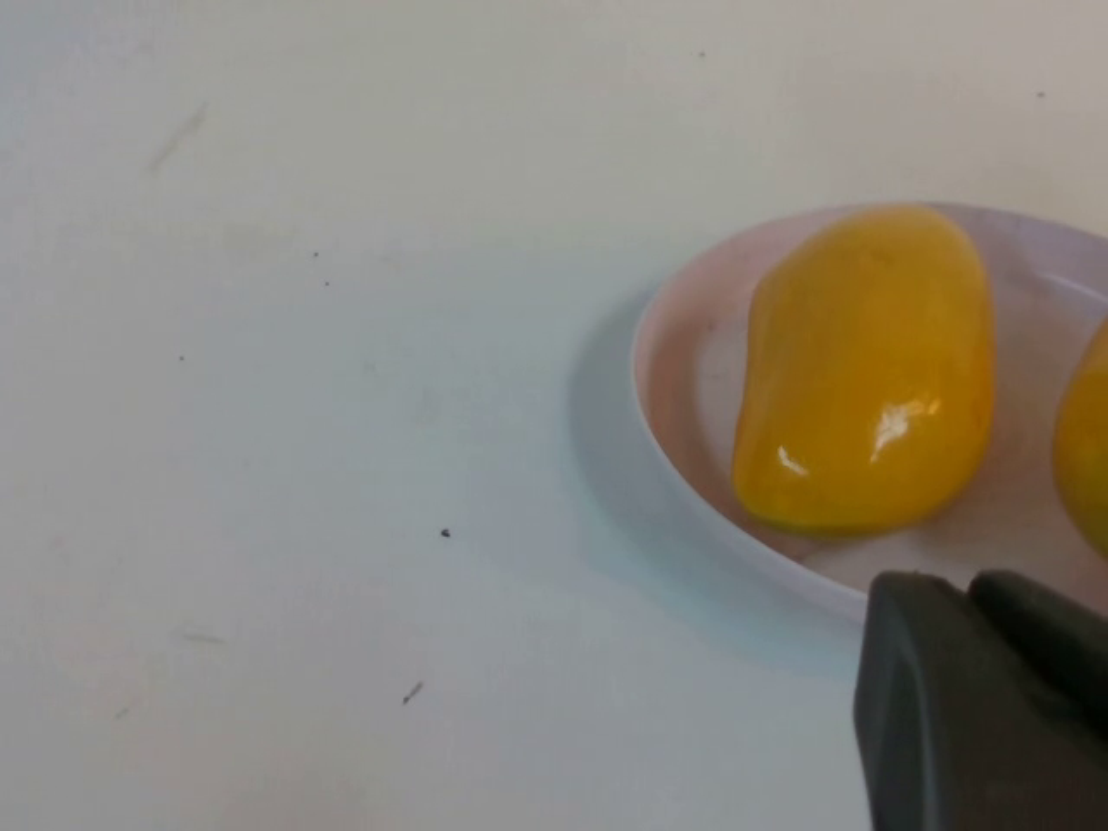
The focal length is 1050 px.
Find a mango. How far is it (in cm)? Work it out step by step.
Location: (871, 341)
Edges: (747, 357), (993, 384)
Size in the image = sqrt((993 - 747)**2 + (384 - 357)**2) = 247 px
Real size ~ 6.1 cm
Depth = focal length * real size / size in the image = 1050 * 6.1 / 247 = 25.9 cm
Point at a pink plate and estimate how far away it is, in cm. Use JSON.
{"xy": [1048, 269], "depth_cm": 35.3}
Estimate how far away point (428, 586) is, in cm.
27.1
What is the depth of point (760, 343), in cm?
28.3
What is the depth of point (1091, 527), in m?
0.25
